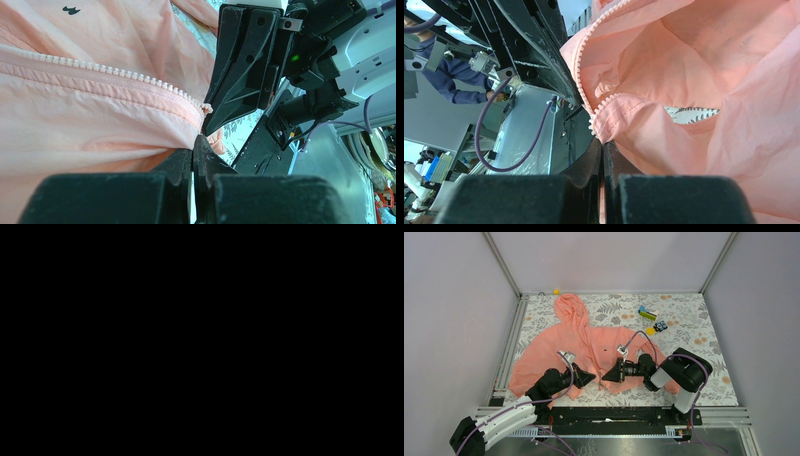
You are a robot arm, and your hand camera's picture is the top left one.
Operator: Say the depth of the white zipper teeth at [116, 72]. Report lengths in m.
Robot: 0.108
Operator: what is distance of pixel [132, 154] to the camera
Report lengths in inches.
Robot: 4.7
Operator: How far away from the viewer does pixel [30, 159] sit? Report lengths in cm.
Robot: 11.3
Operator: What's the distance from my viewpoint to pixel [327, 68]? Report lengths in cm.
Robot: 28.1
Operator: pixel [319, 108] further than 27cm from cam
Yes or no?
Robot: Yes.
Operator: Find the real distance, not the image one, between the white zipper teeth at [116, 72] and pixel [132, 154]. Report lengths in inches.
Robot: 1.9
